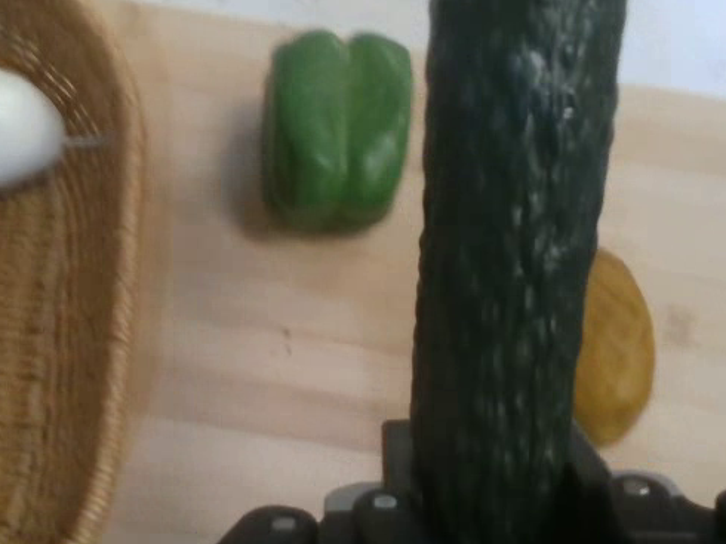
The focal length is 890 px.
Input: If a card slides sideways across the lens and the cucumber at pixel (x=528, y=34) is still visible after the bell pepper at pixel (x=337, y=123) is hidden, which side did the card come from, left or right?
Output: left
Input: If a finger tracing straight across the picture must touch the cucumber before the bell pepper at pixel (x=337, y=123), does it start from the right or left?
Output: right
